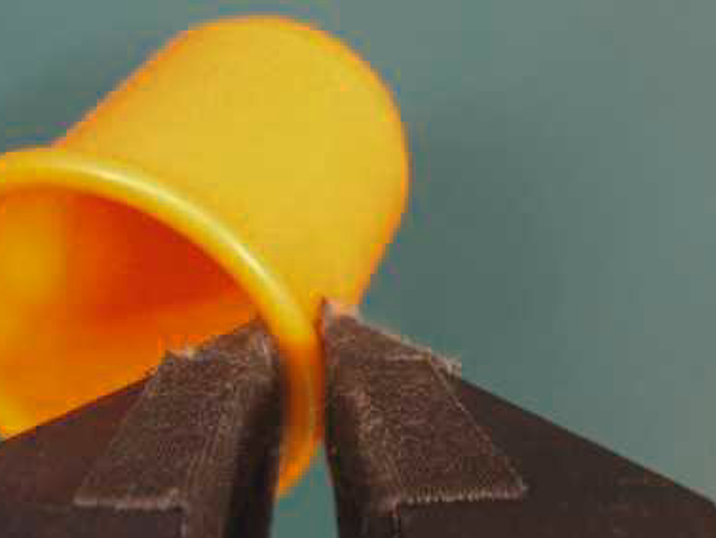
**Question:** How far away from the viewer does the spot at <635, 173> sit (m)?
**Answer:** 0.263 m

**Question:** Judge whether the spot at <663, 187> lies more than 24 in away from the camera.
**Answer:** No

